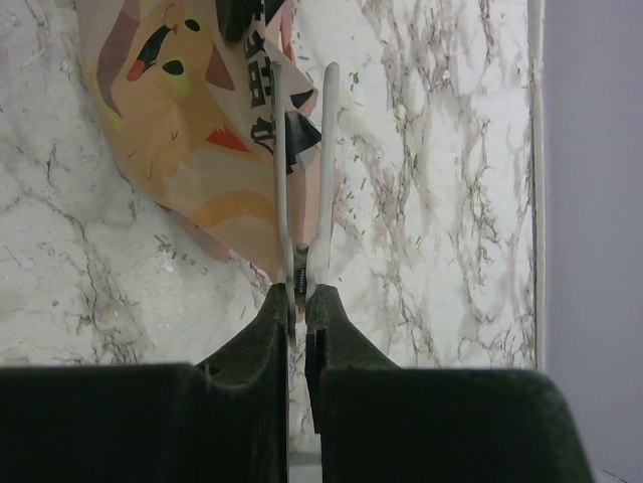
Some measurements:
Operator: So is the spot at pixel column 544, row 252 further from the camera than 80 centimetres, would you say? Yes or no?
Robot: no
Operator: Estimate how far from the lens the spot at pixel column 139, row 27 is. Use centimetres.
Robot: approx. 19.2 centimetres
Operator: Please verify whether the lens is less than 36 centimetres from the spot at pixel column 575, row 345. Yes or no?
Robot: no
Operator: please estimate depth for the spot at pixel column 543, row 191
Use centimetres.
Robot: approx. 53.1 centimetres
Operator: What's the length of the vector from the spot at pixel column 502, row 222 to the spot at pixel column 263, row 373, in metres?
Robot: approx. 0.488 metres
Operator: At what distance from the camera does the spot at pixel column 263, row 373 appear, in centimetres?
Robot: approx. 6.9 centimetres
